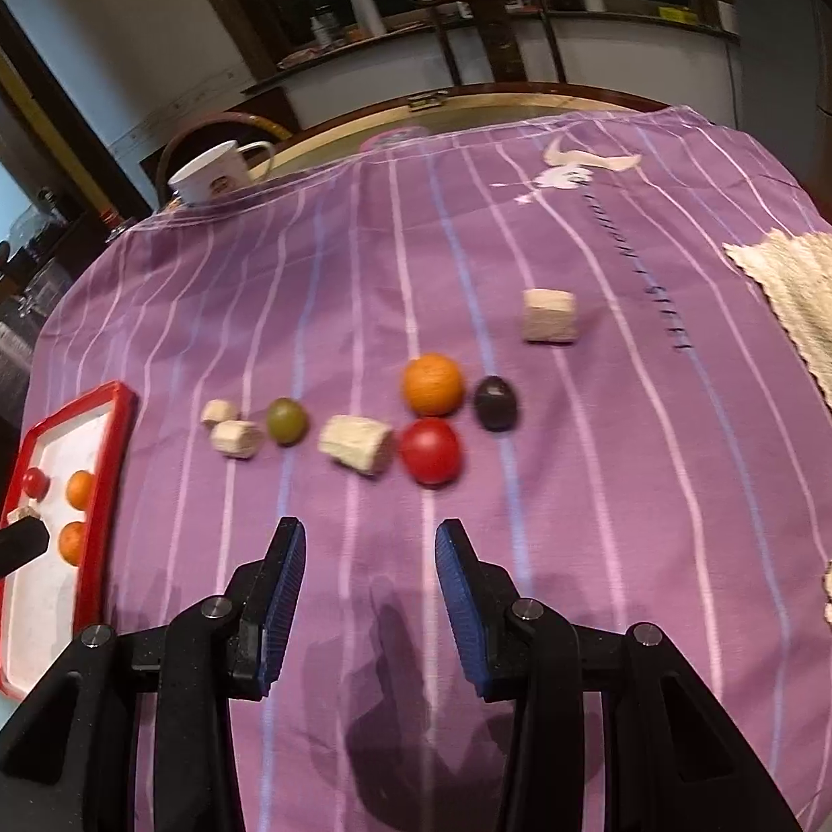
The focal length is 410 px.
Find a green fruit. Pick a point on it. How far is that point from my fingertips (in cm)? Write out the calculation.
Where the fingertips would meet: at (370, 534), depth ≈ 12.9 cm
Green fruit: at (285, 420), depth ≈ 24.3 cm
Ahead = object depth − fingertip depth = 24.3 − 12.9 = 11.4 cm
Right of the fingertips ≈ -5.0 cm
Down from the fingertips ≈ -3.7 cm
Total distance = √(ahead² + right² + down²) = √(11.4² + (-5.0)² + (-3.7)²) = 13.0 cm
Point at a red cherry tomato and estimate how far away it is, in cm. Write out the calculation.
Pixel: (431, 454)
Opposite edges: (416, 421), (446, 482)
Size in the image = √((446 − 416)² + (482 − 421)²) = 68 px
Physical size ≈ 3.3 cm
Depth = focal length × physical size / size in the image = 410 × 3.3 / 68 = 19.9 cm
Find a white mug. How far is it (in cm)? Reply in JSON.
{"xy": [218, 171], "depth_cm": 41.6}
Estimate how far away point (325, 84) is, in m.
1.15
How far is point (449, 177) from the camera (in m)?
0.37
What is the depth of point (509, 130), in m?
0.39
